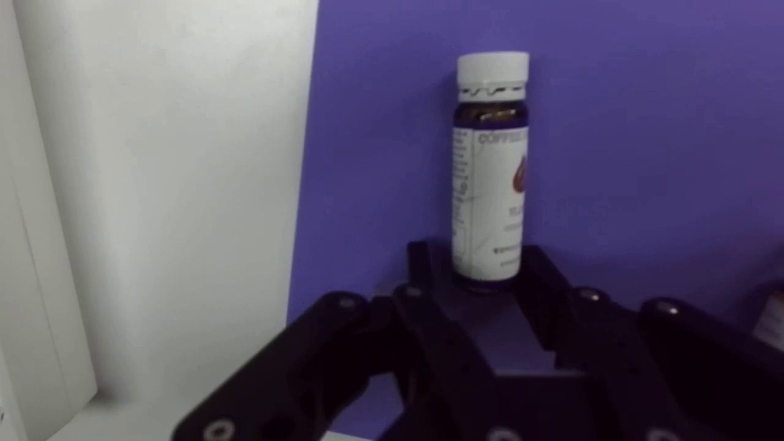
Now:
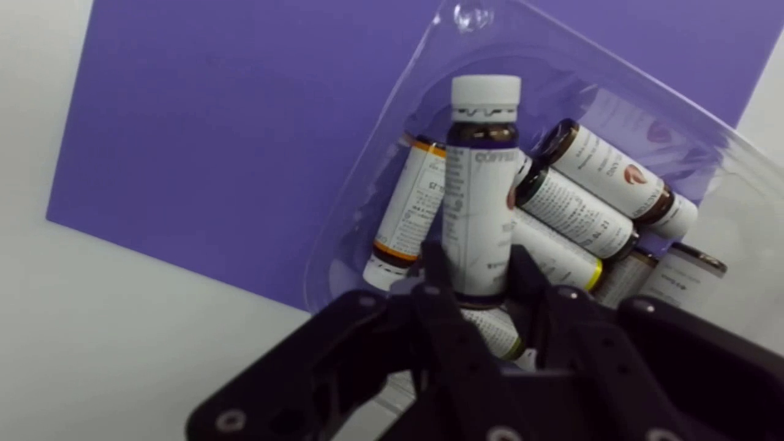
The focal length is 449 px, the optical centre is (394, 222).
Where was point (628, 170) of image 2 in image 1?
out of view
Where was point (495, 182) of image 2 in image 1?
moved
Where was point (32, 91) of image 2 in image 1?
[242, 282]
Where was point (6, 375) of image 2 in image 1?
out of view
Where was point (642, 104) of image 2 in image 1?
out of view
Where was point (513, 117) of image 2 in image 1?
moved
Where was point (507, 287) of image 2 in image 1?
on the gripper
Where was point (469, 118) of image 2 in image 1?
moved
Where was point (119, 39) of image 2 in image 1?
[341, 209]
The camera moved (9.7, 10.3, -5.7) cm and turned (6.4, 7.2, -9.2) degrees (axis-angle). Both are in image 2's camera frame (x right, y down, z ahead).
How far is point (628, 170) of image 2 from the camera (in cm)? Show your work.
Match in image 1: out of view, so can't triangulate
Depth by eye ≈ 21.1 cm
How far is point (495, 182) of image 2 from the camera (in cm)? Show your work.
Match in image 1: it moved, so can't triangulate
Depth by eye ≈ 14.6 cm
